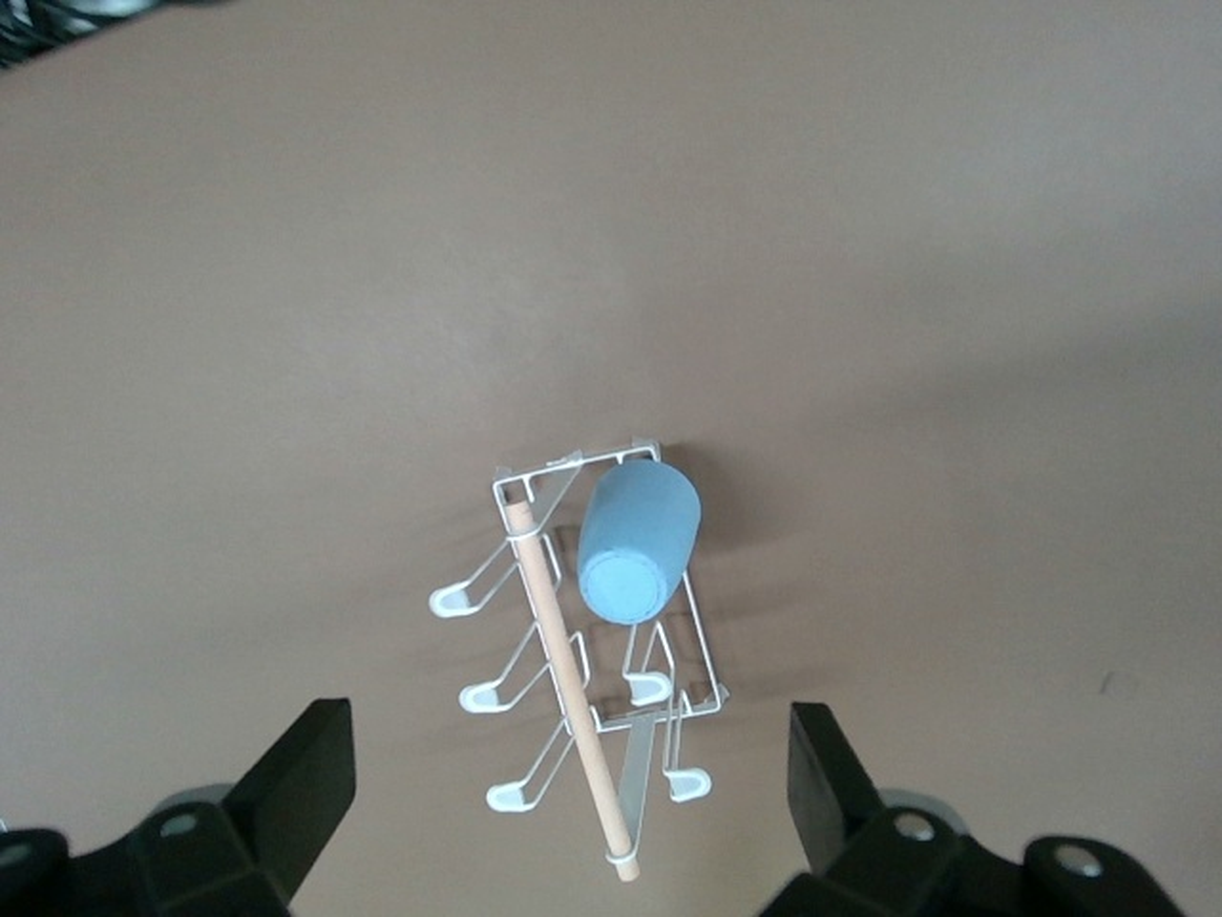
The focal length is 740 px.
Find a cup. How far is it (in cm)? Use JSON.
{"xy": [640, 539], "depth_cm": 43.7}
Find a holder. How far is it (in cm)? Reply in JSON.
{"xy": [566, 686], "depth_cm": 43.3}
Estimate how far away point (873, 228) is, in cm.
52.0
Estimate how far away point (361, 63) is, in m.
0.539
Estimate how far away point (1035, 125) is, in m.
0.494
